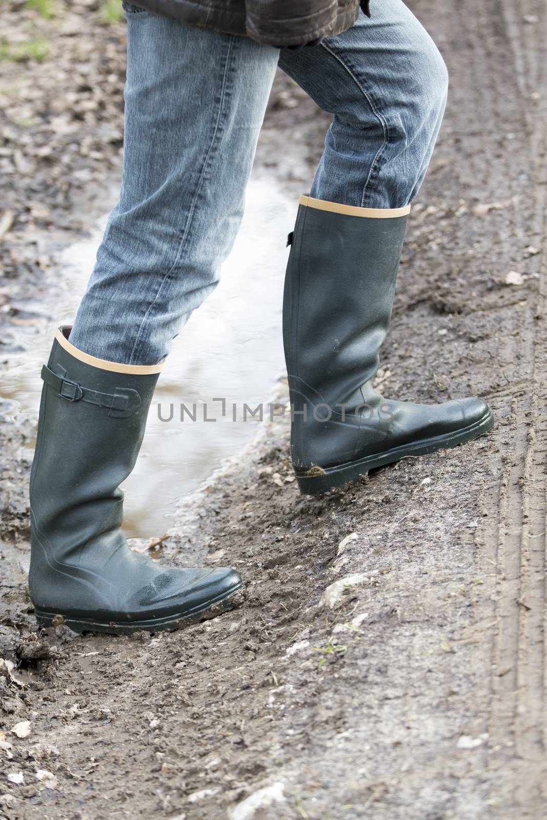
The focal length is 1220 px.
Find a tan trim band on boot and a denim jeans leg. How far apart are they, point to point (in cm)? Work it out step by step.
Tan trim band on boot: at (103, 362), depth ~ 169.5 cm
Denim jeans leg: at (174, 184), depth ~ 159.9 cm
Gap across the image ~ 25.3 cm
Depth gap = 169.5 - 159.9 = 9.6 cm
Total distance = sqrt(gap across the image**2 + depth gap**2) = sqrt(25.3**2 + 9.6**2) = 27.1 cm
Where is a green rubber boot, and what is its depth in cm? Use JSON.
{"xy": [95, 508], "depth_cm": 178.4}
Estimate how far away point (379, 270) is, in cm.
187.0
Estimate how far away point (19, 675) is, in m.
1.76
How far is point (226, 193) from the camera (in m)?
1.63
